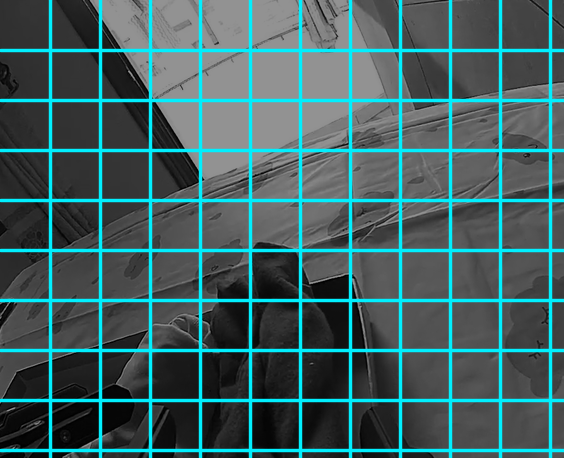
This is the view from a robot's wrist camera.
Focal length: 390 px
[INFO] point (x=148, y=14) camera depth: 1.474 m
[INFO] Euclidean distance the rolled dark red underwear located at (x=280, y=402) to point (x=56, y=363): 0.235 m
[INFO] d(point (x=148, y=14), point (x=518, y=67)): 1.468 m
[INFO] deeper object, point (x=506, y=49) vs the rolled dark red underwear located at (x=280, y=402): Point (x=506, y=49)
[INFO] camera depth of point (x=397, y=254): 0.228 m
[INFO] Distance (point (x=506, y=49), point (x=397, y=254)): 0.735 m
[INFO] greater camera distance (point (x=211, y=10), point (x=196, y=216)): Point (x=211, y=10)
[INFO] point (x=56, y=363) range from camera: 0.251 m
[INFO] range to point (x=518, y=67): 0.672 m
